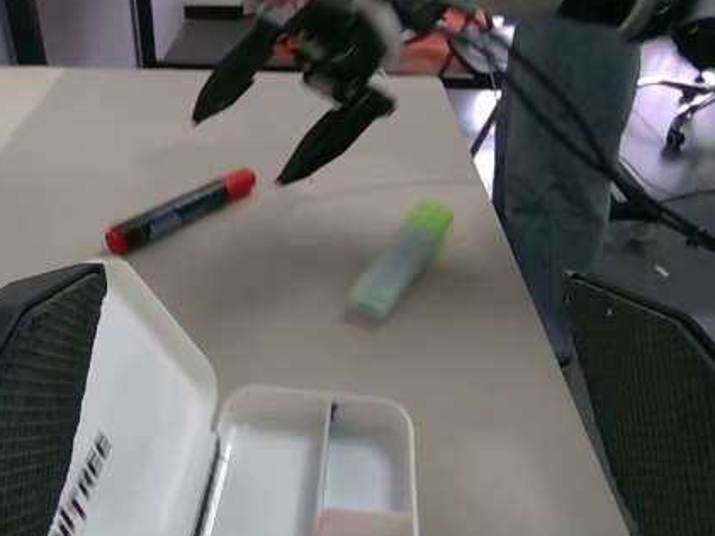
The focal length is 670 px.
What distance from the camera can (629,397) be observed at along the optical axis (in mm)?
90

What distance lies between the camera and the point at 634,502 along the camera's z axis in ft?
0.288

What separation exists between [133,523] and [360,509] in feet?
0.292

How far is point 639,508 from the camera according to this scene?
0.086 metres

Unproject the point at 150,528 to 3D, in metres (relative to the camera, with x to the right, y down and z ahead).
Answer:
(-0.073, 0.091, 0.229)

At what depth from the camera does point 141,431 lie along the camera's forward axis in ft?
0.792

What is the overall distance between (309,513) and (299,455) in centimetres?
2.8

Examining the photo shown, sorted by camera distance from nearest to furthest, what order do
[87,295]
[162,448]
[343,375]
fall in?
[87,295] < [162,448] < [343,375]

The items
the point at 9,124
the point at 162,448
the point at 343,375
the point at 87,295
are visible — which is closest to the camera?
the point at 87,295

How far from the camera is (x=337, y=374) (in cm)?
33.6

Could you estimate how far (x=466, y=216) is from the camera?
47.6 cm

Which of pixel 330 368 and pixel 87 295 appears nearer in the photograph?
pixel 87 295

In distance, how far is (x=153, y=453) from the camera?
9.62 inches

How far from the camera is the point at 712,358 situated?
0.074m

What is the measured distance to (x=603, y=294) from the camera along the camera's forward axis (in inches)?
3.82

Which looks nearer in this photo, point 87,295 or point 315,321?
point 87,295

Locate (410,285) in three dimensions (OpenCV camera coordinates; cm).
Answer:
(3.0, 1.1, 40.3)

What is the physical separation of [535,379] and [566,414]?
25 mm

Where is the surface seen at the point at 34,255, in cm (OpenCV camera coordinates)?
(-20.5, -0.8, 40.6)

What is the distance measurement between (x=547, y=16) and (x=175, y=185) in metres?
0.276

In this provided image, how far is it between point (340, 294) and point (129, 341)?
16.0 centimetres

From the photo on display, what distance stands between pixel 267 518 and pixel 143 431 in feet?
0.196

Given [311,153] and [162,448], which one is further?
[311,153]
